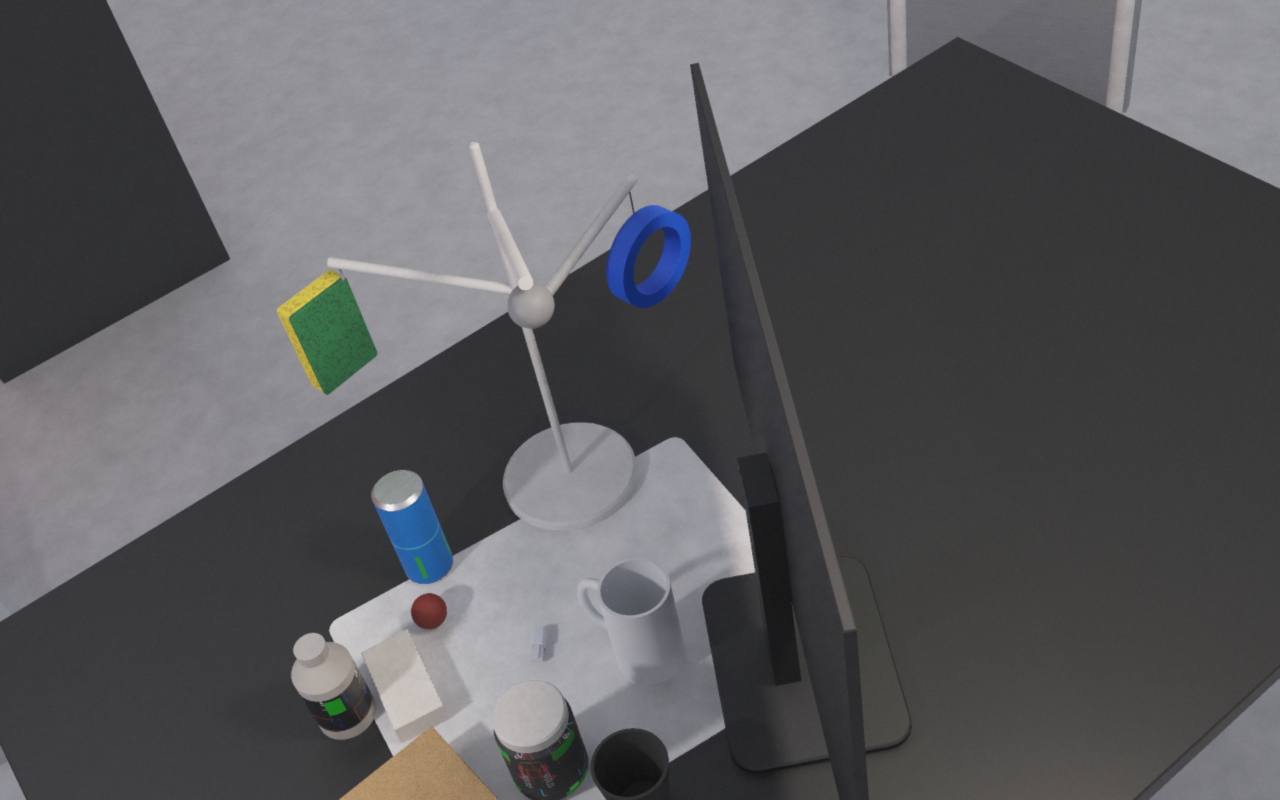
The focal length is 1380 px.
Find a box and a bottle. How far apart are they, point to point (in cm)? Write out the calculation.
Box: at (404, 686), depth ≈ 136.1 cm
Bottle: at (332, 687), depth ≈ 130.3 cm
Difference across the image ≈ 5.9 cm
Depth difference = 136.1 − 130.3 = 5.8 cm
Straight-line distance = √(difference across the image² + depth difference²) = √(5.9² + 5.8²) = 8.3 cm
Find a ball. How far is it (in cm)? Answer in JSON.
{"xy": [428, 611], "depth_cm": 141.2}
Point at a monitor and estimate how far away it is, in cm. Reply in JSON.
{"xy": [788, 562], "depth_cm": 117.9}
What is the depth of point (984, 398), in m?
1.54
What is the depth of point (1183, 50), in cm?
331.0
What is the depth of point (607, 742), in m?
1.23
